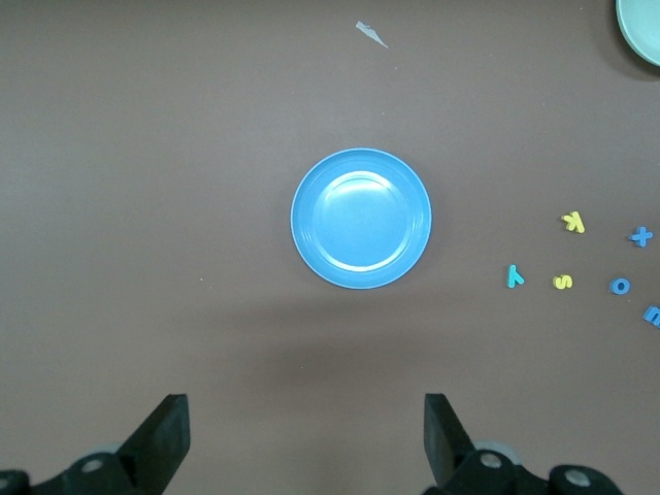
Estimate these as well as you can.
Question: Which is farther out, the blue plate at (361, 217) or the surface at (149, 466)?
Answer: the blue plate at (361, 217)

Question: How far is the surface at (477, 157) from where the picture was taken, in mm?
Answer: approx. 575 millimeters

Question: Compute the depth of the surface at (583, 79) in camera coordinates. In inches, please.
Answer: approx. 22.2 inches

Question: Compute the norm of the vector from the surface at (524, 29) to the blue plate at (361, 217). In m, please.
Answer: approx. 0.349 meters

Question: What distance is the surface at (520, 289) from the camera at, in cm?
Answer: approx. 59.5 centimeters

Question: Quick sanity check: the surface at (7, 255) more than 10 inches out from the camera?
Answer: yep

